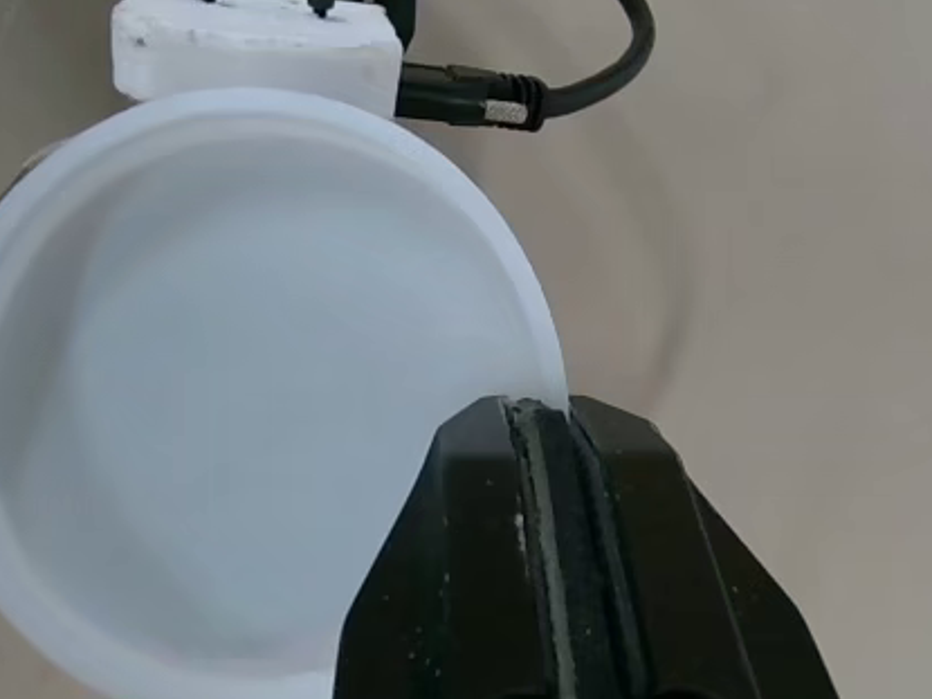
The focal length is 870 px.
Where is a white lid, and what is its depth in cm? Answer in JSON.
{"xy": [214, 329], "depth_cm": 10.4}
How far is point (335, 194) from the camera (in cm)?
9.9
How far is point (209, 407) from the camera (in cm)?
10.5
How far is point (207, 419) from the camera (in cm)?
10.5
